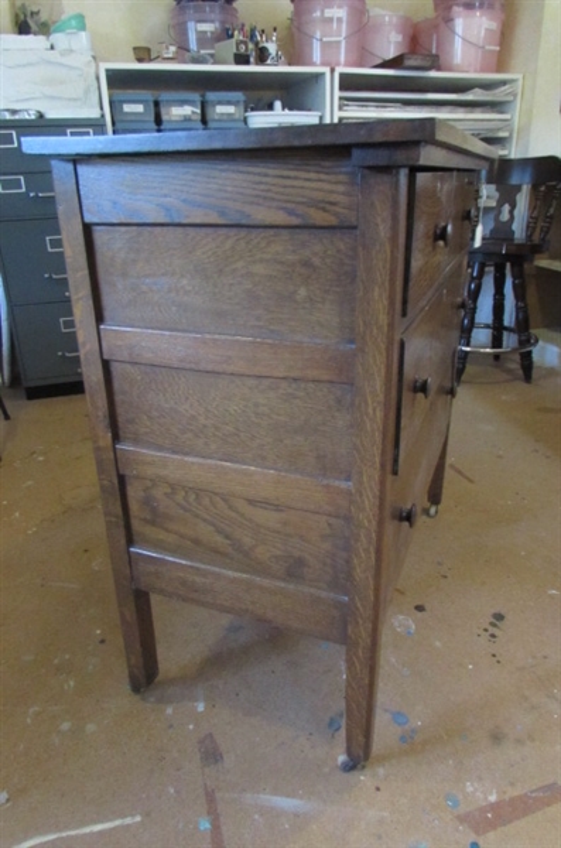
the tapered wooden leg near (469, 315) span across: 5 centimeters.
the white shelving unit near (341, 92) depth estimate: 355 centimeters.
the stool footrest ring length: 36 centimeters.
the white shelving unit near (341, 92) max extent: 192 centimeters.
